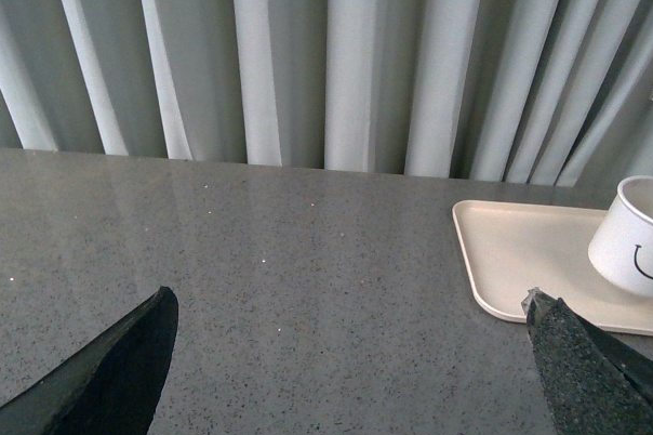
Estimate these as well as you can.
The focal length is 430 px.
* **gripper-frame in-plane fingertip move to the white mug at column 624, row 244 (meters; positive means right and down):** [0.276, 0.147]
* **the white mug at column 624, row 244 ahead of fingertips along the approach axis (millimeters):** 242
